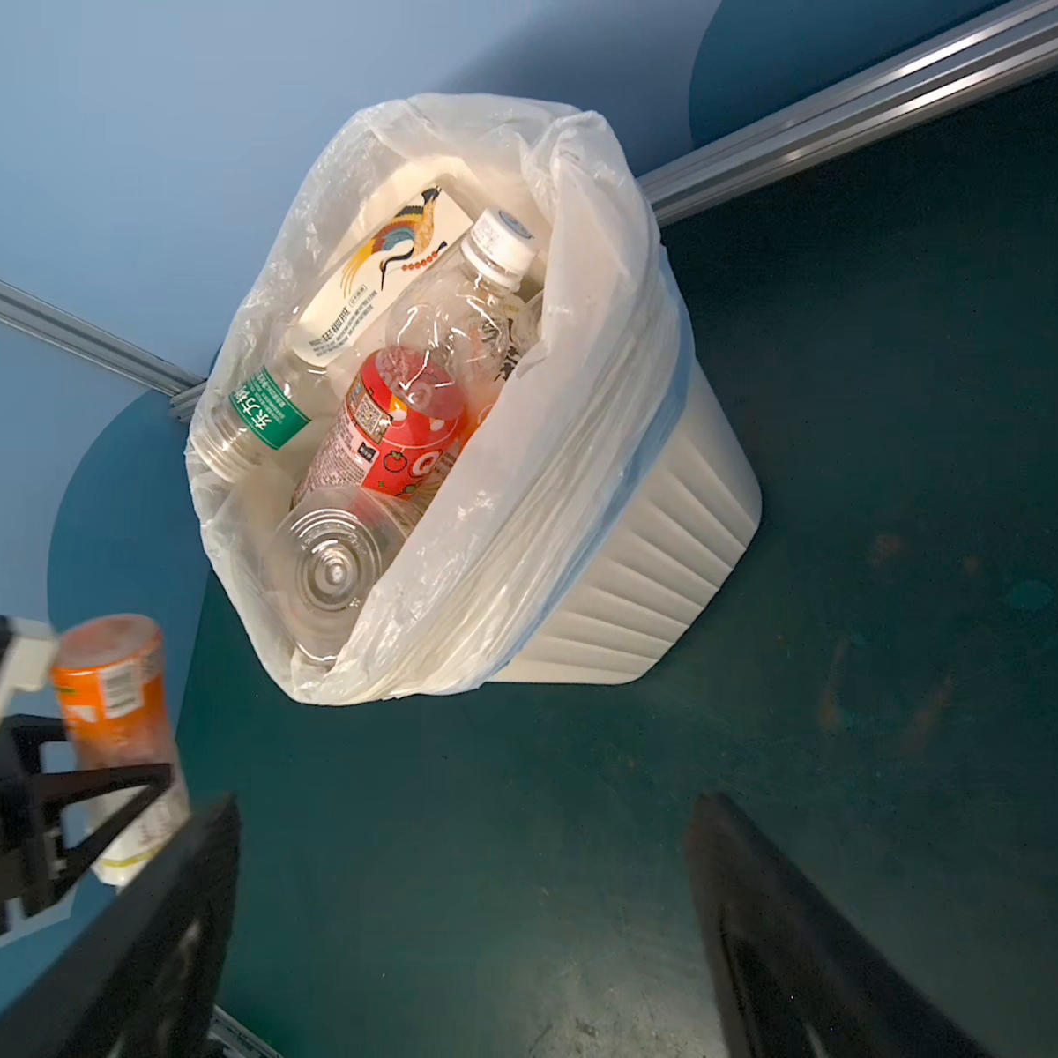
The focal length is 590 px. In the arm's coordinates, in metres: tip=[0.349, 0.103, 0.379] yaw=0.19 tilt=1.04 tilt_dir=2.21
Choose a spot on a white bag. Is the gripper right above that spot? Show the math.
White bag: pixel (551, 468)
Where the gripper would land: (812, 813)
Error right in the image ≈ -0.018 m
Error up in the image ≈ 0.105 m
Image right, in the arm's axes = (cos(yaw), sin(yaw)) = (cos(0.19), sin(0.19)) = (0.982, 0.189)
Image up, in the arm's axes = (-sin(yaw), cos(yaw)) = (-0.189, 0.982)
Move = error right · image right + error up · image up = -0.018 · (0.982, 0.189) + 0.105 · (-0.189, 0.982) = (-0.038, 0.100) m
Target = tip + move = (0.349, 0.103) + (-0.038, 0.100) = (0.311, 0.203) m
Length of the move = √((-0.038)² + 0.100²) = 0.107 m
Lined up (within 0.02 m)? 0.107 ≥ 0.02, so no
